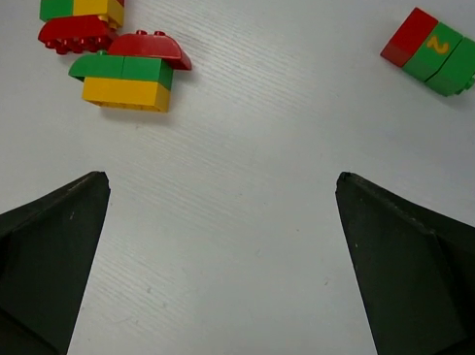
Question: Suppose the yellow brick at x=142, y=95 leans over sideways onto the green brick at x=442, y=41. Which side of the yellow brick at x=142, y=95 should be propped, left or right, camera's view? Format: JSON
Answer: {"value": "right"}

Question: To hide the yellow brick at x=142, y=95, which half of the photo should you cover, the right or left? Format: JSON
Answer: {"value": "left"}

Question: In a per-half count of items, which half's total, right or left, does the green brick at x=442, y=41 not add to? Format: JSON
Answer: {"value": "left"}

